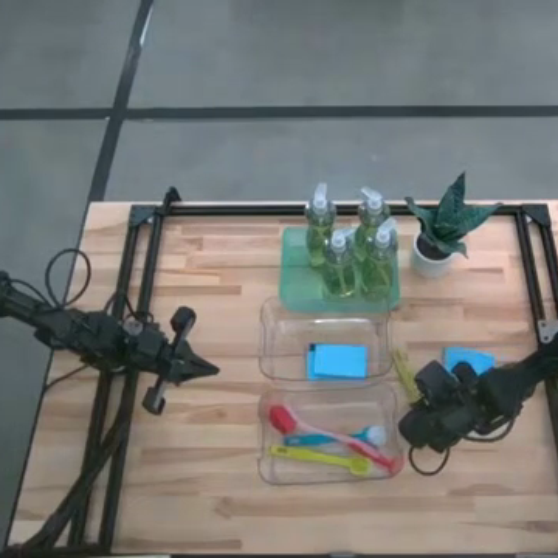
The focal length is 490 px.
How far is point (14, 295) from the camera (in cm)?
86.8
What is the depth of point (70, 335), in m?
0.851
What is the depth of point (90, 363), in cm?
91.1
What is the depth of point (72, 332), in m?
0.853
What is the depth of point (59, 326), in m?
0.857
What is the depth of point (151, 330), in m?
0.802
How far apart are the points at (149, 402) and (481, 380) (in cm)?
53.0
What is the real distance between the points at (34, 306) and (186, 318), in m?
0.268
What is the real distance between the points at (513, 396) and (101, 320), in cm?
64.8
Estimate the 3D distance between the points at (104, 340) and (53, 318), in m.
0.163
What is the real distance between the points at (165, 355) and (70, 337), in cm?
16.2
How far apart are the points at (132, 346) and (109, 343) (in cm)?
6.4
